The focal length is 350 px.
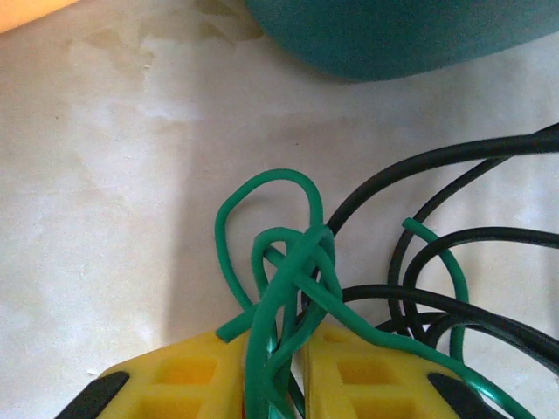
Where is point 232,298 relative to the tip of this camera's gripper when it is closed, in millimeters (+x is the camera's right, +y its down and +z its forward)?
(-12, -10, 2)

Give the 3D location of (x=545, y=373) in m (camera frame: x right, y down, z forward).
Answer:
(0.083, 0.049, 0.104)

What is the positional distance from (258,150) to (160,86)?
3.7 cm

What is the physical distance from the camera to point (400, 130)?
116 mm

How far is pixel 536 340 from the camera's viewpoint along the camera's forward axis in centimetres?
6.2

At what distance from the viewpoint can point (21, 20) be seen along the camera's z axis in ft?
0.32

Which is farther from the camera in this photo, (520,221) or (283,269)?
(520,221)

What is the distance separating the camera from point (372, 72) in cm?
10.5

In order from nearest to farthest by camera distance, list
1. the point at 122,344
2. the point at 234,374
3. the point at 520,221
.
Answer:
the point at 234,374, the point at 122,344, the point at 520,221

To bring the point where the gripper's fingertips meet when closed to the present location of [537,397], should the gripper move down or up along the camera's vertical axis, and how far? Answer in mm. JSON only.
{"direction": "down", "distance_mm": 22}

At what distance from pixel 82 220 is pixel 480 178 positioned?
0.13 m

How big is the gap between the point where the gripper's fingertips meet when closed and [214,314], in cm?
1.8

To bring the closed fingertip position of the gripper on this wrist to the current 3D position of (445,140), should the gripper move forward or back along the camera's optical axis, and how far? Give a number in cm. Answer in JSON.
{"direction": "forward", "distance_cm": 2.4}

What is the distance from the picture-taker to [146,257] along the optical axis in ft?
0.31

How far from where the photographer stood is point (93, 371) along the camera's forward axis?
87 mm

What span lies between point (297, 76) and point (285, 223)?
0.05 meters

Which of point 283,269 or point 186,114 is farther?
point 186,114

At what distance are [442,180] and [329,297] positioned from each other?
70 millimetres

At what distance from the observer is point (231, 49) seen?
0.371 ft

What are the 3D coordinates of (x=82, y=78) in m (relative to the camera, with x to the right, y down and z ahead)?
(-0.058, -0.041, 0.104)

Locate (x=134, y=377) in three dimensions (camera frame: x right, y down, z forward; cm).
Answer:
(-2.6, 3.1, 6.4)

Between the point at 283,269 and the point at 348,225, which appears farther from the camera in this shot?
the point at 348,225

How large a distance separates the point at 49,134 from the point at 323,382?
0.10m

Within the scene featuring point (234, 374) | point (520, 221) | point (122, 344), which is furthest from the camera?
point (520, 221)

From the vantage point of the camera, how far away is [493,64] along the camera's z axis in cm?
12.8

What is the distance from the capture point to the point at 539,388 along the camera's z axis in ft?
0.34

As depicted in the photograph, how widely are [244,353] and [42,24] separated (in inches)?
4.51
